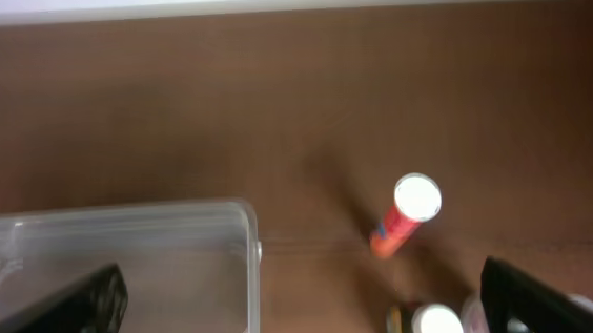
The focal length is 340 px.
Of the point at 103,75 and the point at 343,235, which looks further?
the point at 103,75

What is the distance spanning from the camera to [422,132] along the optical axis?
0.453 m

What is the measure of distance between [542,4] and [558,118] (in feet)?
0.823

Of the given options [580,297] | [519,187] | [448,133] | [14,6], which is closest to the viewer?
[580,297]

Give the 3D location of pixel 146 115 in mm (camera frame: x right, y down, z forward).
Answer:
(-212, -73, 476)

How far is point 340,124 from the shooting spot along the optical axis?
0.462m

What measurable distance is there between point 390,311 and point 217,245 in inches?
7.68

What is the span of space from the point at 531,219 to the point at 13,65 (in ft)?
2.522

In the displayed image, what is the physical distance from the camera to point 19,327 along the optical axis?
0.060 m

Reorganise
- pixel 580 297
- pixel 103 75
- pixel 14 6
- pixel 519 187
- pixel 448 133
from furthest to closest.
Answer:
pixel 14 6
pixel 103 75
pixel 448 133
pixel 519 187
pixel 580 297

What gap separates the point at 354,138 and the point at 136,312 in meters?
0.323

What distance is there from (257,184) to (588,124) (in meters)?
0.446

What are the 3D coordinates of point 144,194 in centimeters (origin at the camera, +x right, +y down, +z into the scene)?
(-18.6, 3.5, 41.5)

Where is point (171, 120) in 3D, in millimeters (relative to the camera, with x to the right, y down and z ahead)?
(-174, -65, 470)

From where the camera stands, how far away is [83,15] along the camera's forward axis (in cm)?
57.5

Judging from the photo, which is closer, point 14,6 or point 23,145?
point 23,145

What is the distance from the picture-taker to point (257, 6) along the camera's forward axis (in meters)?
0.583

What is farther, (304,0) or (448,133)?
(304,0)

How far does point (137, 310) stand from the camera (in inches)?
13.79

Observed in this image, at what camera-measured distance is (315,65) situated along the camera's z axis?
20.36 inches

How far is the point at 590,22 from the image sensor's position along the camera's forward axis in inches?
21.91

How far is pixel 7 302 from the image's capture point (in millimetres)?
356

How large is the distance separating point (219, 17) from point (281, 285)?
455mm
